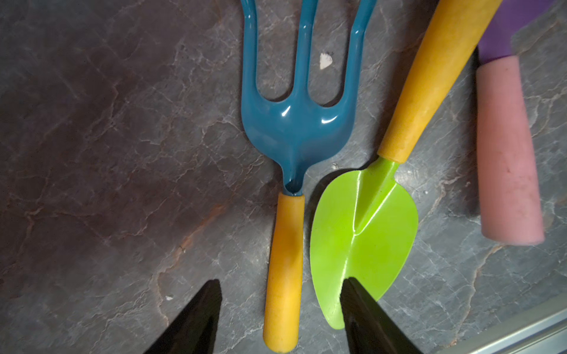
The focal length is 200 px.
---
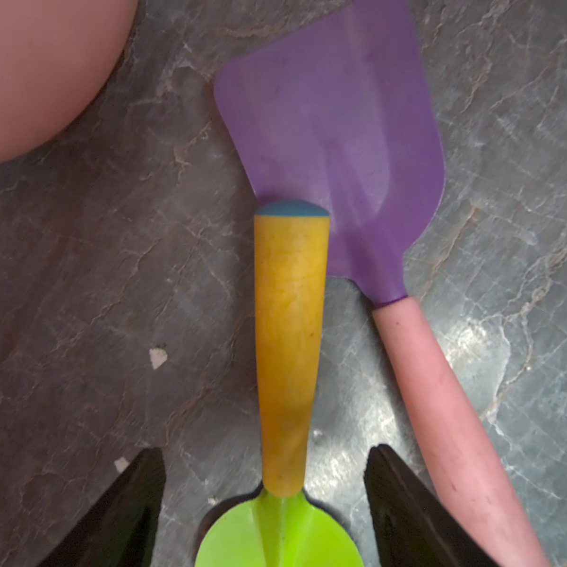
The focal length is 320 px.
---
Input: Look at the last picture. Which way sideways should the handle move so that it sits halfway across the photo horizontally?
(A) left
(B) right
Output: A
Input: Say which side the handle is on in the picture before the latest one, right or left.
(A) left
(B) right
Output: B
